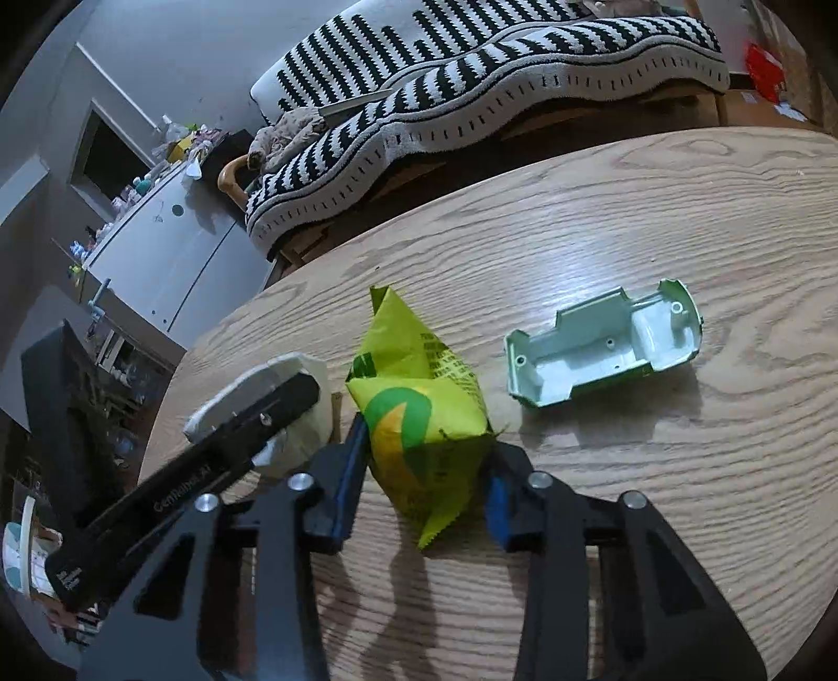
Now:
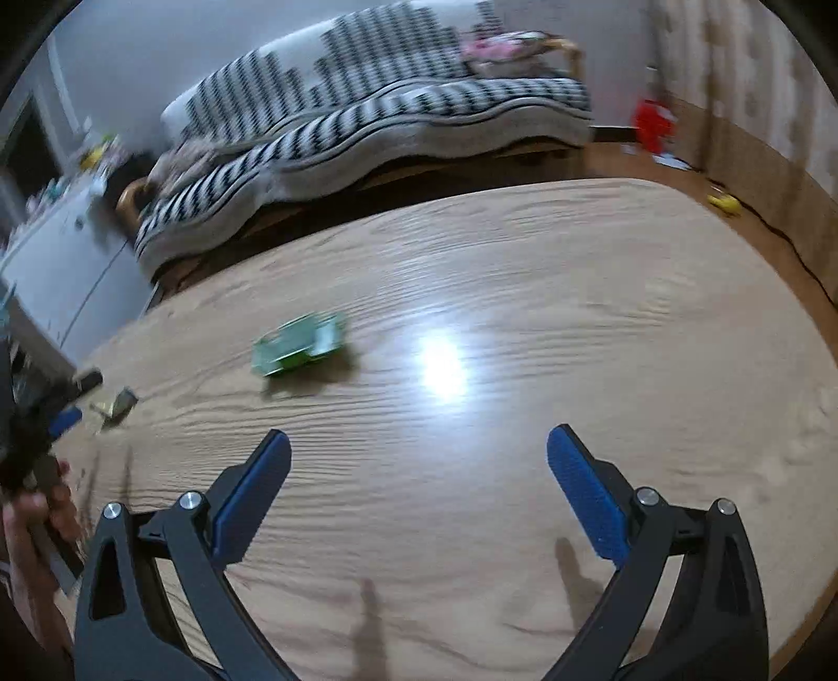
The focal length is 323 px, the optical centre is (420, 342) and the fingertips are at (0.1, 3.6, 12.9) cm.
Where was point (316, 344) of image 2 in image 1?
[650, 344]
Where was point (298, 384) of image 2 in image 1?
[588, 420]
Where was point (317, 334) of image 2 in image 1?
[637, 323]
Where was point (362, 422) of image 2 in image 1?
[729, 491]
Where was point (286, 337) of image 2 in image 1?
[561, 332]
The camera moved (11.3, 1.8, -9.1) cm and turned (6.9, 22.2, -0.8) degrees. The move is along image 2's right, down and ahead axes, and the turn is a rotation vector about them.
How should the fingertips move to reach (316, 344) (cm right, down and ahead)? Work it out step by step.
Match in image 1: (650, 344)
Lens distortion: too large to triangulate
Depth by eye ≈ 21.6 cm
Right of the camera ≈ -7.2 cm
Down from the camera ≈ 0.1 cm
Offset = (right, down, depth) − fingertips = (-7.2, 0.1, 21.6) − (0.1, 3.6, 12.9) = (-7.3, -3.5, 8.7) cm
If I closed now, would that point be between the fingertips? no
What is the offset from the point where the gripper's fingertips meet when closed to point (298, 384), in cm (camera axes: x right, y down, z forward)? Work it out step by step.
Match in image 1: (588, 420)
Lens distortion: too large to triangulate
Depth by eye ≈ 22.4 cm
Right of the camera ≈ -9.0 cm
Down from the camera ≈ 3.1 cm
Offset = (right, down, depth) − fingertips = (-9.0, 3.1, 22.4) − (0.1, 3.6, 12.9) = (-9.1, -0.5, 9.5) cm
If I closed now, would that point be between the fingertips? no
